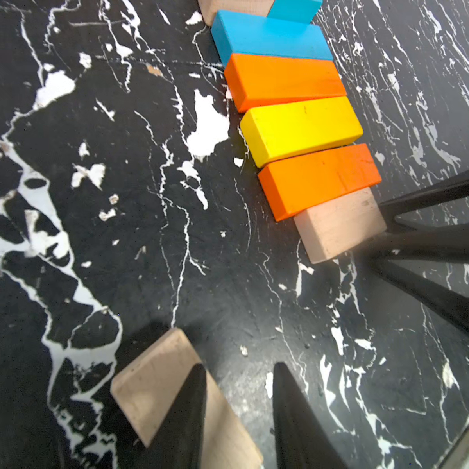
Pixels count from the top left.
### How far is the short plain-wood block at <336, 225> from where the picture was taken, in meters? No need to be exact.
Roughly 0.15 meters from the viewpoint.

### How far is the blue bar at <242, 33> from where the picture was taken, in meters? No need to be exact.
Roughly 0.16 meters from the viewpoint.

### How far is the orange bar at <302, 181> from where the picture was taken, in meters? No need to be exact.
Roughly 0.15 meters from the viewpoint.

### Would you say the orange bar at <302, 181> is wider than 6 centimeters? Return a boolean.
False

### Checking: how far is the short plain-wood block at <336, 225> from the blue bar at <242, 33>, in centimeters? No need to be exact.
About 12 centimeters, straight-line.

